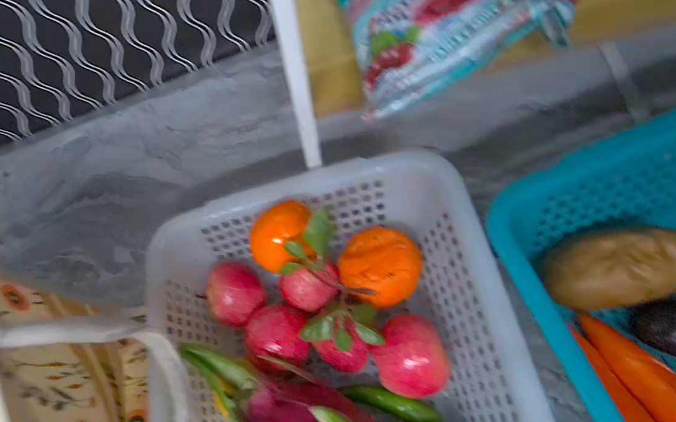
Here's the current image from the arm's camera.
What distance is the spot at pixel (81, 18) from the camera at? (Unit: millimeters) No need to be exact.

487

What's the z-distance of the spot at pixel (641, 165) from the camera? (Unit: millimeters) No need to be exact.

353

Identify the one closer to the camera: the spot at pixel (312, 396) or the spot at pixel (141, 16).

spot at pixel (312, 396)

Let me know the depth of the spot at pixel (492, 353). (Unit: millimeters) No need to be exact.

307

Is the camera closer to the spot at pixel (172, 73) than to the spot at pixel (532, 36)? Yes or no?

No.

